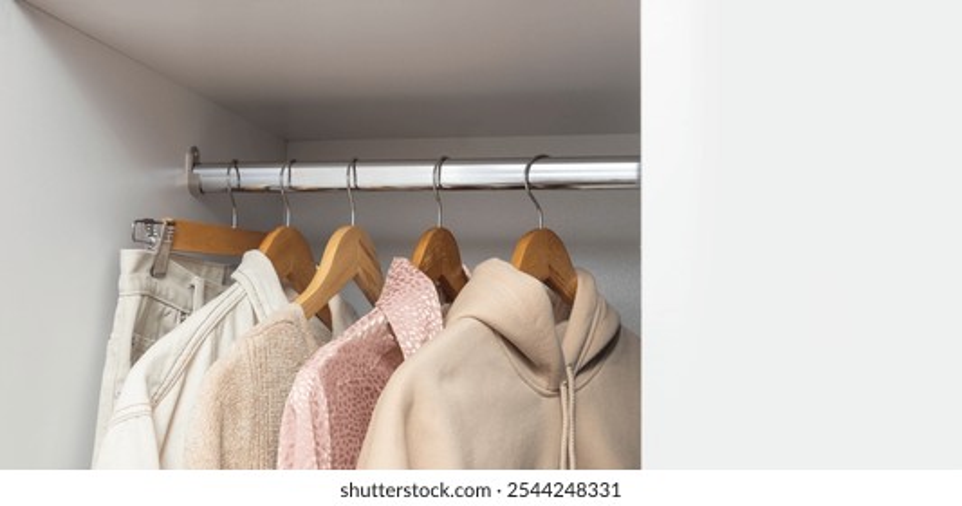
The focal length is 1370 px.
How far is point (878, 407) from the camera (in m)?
0.985
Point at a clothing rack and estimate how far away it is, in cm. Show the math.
Location: (414, 174)
Endpoints: (190, 178), (638, 174)
Apparent size = sqrt((638 - 190)^2 + (178 - 174)^2) = 448 px
Real size ≈ 47.1 cm
Distance = focal length * real size / apparent size = 1370 * 47.1 / 448 = 144.0 cm
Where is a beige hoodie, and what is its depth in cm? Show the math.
Location: (513, 384)
Endpoints: (372, 420), (639, 358)
Apparent size = sqrt((639 - 372)^2 + (420 - 358)^2) = 274 px
Real size ≈ 25.8 cm
Distance = focal length * real size / apparent size = 1370 * 25.8 / 274 = 129.0 cm
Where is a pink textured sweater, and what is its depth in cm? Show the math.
Location: (356, 374)
Endpoints: (289, 468), (425, 275)
Apparent size = sqrt((425 - 289)^2 + (468 - 275)^2) = 236 px
Real size ≈ 21.6 cm
Distance = focal length * real size / apparent size = 1370 * 21.6 / 236 = 125.4 cm
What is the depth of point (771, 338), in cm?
100.7
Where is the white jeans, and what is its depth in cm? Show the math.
Location: (150, 313)
Endpoints: (94, 458), (188, 257)
Apparent size = sqrt((188 - 94)^2 + (458 - 257)^2) = 222 px
Real size ≈ 22.6 cm
Distance = focal length * real size / apparent size = 1370 * 22.6 / 222 = 139.5 cm
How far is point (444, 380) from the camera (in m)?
1.216
